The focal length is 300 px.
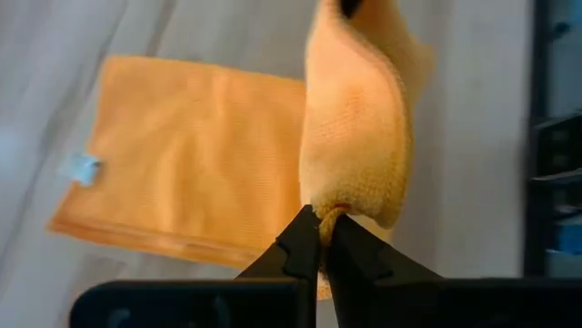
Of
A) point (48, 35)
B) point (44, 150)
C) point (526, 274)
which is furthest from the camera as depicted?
point (48, 35)

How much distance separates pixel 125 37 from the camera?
258 millimetres

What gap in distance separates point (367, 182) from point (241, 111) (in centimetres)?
16.5

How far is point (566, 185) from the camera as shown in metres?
0.192

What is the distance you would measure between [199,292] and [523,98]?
0.991 ft

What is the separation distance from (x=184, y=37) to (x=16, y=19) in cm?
15.2

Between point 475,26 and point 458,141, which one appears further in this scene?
point 475,26

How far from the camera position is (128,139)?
0.236 meters

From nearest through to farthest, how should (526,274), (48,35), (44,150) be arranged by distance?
(526,274)
(44,150)
(48,35)

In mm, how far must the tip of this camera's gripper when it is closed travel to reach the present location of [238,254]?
120

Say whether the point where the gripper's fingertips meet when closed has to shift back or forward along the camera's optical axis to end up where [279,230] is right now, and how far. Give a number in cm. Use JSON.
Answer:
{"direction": "forward", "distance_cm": 10.6}

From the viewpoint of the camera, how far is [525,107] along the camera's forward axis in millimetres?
243

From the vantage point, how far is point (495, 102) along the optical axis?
0.244 metres

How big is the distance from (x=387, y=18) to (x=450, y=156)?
0.151 meters

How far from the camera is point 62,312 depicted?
0.206 m

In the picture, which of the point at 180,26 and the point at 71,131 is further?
the point at 180,26

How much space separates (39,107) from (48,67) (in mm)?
37

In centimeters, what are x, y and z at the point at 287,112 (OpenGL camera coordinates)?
(-0.5, 4.3, -23.5)

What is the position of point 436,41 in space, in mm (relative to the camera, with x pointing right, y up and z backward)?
(126, 110, -258)

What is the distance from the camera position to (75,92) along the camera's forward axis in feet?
0.806

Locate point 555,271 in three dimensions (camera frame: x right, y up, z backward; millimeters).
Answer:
(192, -76, -213)

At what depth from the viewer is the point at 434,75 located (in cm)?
25.0

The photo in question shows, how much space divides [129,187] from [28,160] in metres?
0.086

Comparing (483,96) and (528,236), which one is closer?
(528,236)

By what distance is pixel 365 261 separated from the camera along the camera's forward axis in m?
0.065

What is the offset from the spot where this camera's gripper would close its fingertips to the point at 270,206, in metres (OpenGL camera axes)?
(-0.027, -0.011, -0.112)

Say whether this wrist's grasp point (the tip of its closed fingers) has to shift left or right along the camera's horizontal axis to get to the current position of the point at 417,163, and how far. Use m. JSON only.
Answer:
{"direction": "right", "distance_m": 0.088}
